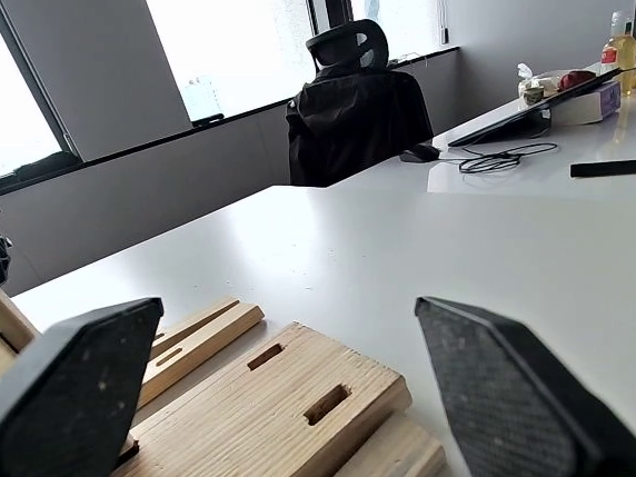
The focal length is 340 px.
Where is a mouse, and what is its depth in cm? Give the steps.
Position in the image: (421, 153)
Opposite edges: (403, 153), (439, 153)
Apparent size = 439 − 403 = 36 px
True size ≈ 8.5 cm
Distance from the camera = focal length × true size ÷ apparent size = 340 × 8.5 ÷ 36 = 80.3 cm
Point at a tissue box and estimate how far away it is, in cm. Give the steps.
Position in the image: (592, 107)
Opposite edges: (582, 96), (593, 121)
Apparent size = √((593 − 582)² + (121 − 96)²) = 27 px
True size ≈ 5.9 cm
Distance from the camera = focal length × true size ÷ apparent size = 340 × 5.9 ÷ 27 = 74.3 cm
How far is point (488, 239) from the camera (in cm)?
41.7
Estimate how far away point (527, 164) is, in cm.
61.2
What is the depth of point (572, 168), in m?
0.52
